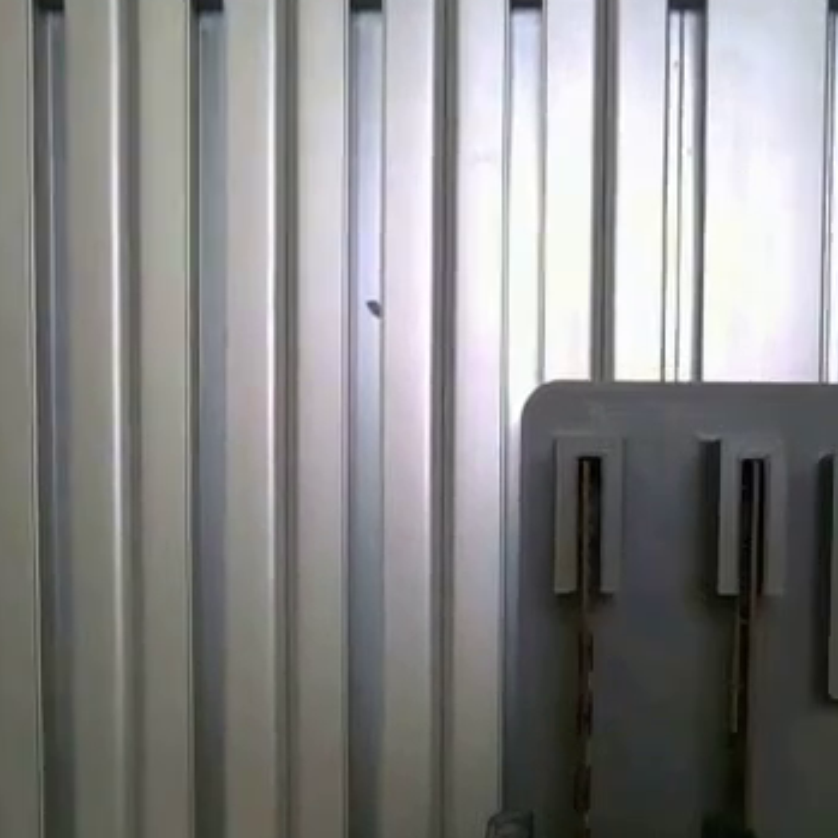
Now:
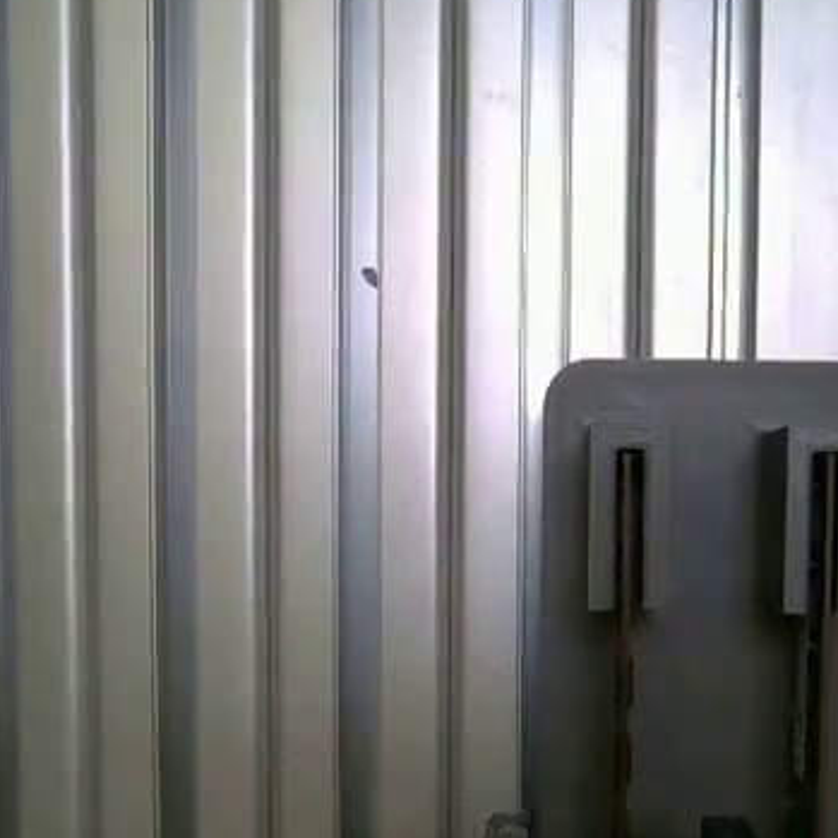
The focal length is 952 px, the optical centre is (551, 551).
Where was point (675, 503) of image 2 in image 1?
[631, 501]
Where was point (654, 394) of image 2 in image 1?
[610, 411]
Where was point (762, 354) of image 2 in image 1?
[707, 375]
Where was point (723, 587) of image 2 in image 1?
[672, 572]
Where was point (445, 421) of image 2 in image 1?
[437, 431]
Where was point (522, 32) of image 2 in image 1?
[502, 98]
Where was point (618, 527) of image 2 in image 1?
[580, 522]
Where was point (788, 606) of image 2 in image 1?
[722, 588]
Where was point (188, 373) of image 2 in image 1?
[218, 390]
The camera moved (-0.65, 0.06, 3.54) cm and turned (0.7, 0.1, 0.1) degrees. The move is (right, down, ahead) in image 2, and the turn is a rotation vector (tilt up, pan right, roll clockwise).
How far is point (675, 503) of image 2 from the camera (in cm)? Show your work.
In image 1: (631, 501)
Lens distortion: small
Corrected for the turn = (631, 501) rotated by (-0.7, -0.1, -0.1) degrees = (629, 513)
Disparity in x = 629 - 675 = -46 px
Pixels from centre = 629 - 551 = 78 px
Depth = (focal length * move right - pixels from centre * move ahead) / disparity = (952 * (-0.65) - 78 * 3.54) / (-46) = (-618.8 - 276.12) / (-46) = -894.92 / (-46) = 19.5 cm
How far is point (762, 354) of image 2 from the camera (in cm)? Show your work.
In image 1: (707, 375)
Lens distortion: small
Corrected for the turn = (707, 375) rotated by (-0.7, -0.1, -0.1) degrees = (705, 387)
Disparity in x = 705 - 762 = -57 px
Pixels from centre = 705 - 551 = 154 px
Depth = (focal length * move right - pixels from centre * move ahead) / disparity = (952 * (-0.65) - 154 * 3.54) / (-57) = (-618.8 - 545.16) / (-57) = -1163.96 / (-57) = 20.4 cm
